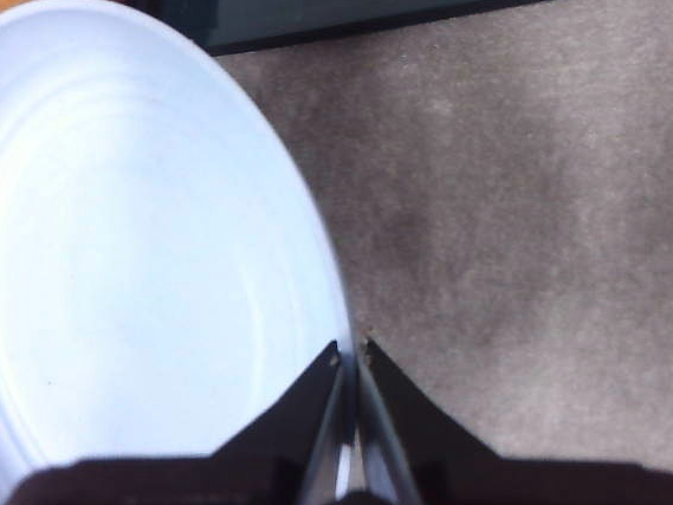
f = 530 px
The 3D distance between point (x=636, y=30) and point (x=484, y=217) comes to 8.3cm.
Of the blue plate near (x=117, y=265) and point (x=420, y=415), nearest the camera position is point (x=420, y=415).
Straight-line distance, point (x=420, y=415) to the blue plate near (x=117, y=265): 12.7cm.
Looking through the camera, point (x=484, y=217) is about 20.9cm away.
